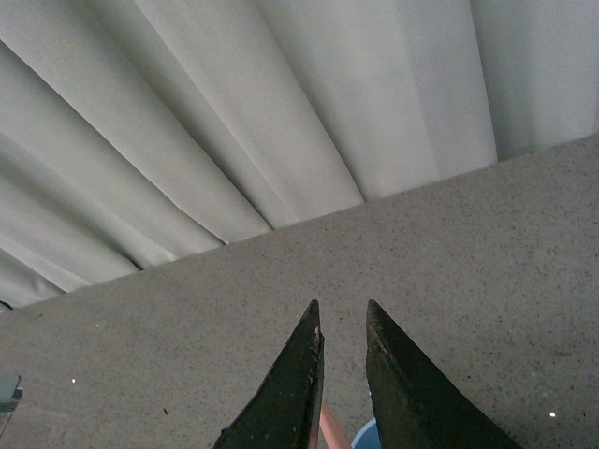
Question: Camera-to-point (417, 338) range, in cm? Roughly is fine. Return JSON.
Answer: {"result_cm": 35}

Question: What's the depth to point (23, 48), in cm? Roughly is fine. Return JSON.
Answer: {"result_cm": 33}

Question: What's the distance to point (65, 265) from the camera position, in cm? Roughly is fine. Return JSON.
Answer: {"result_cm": 63}

